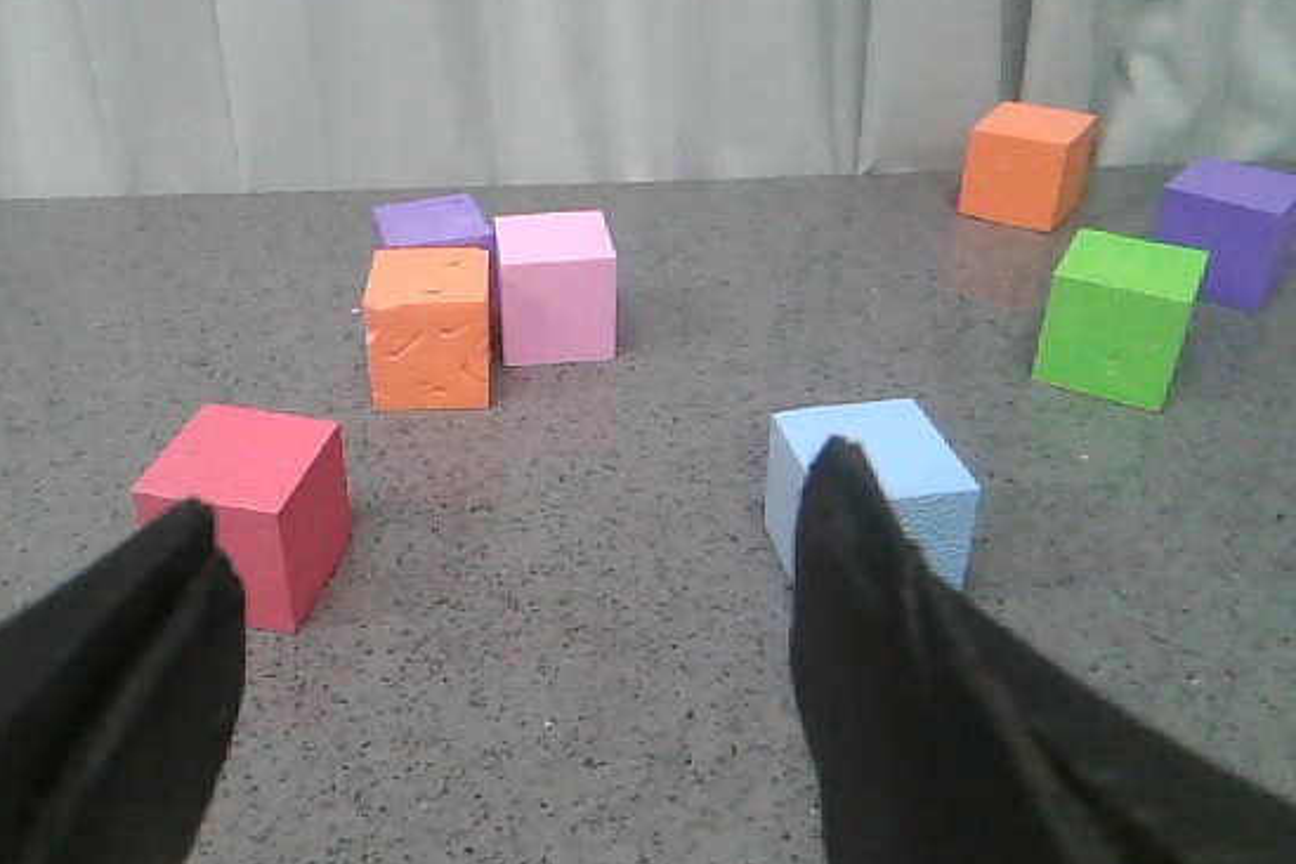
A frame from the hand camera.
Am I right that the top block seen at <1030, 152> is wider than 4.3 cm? yes
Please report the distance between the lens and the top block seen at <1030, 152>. 72.2 cm
